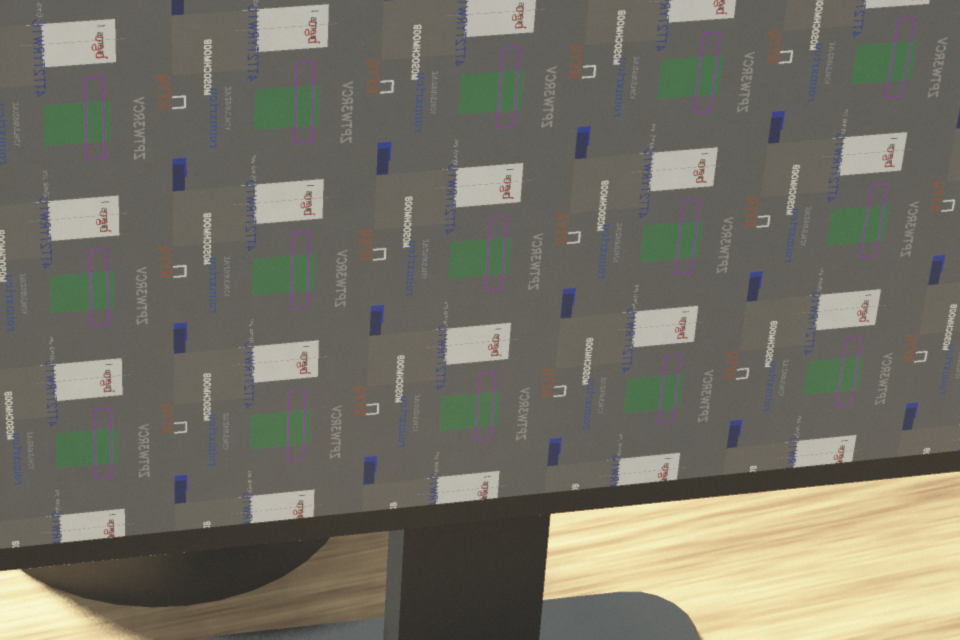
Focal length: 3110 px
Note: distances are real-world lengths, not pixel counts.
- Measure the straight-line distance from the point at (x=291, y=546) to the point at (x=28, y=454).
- 0.25m.
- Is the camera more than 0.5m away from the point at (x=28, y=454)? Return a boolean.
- True
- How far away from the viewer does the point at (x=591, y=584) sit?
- 1.30m.
